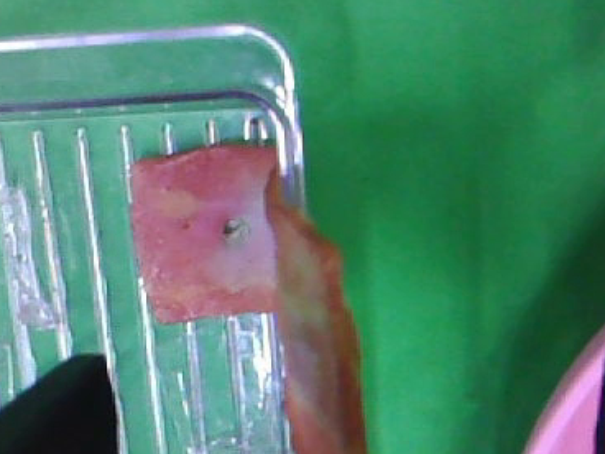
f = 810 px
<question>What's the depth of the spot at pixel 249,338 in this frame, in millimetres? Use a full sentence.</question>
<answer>The spot at pixel 249,338 lies at roughly 212mm from the camera.</answer>
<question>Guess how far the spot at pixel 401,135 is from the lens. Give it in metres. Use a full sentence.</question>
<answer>The camera is separated from the spot at pixel 401,135 by 0.194m.</answer>
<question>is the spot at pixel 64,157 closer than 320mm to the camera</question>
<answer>Yes</answer>
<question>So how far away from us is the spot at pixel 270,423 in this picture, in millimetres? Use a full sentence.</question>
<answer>The spot at pixel 270,423 has a depth from the camera of 216mm.</answer>
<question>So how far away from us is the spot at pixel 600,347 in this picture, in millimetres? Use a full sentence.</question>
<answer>Relative to the camera, the spot at pixel 600,347 sits at a depth of 168mm.</answer>
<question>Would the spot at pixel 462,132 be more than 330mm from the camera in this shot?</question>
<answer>No</answer>
